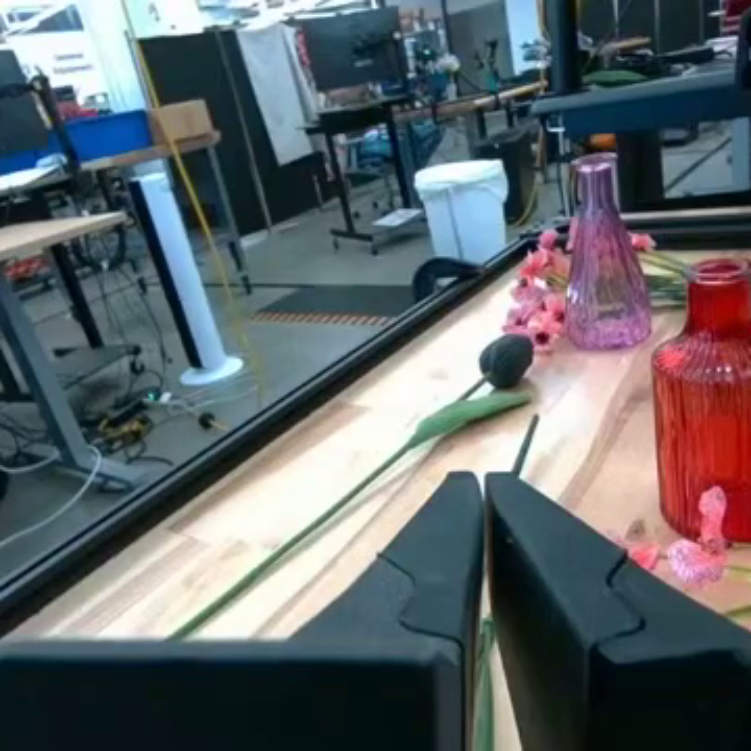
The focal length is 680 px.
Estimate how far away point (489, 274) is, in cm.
75.6
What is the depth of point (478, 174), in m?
3.180
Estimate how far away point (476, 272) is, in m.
0.720
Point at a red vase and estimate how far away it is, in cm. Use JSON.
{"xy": [722, 368], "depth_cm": 27.0}
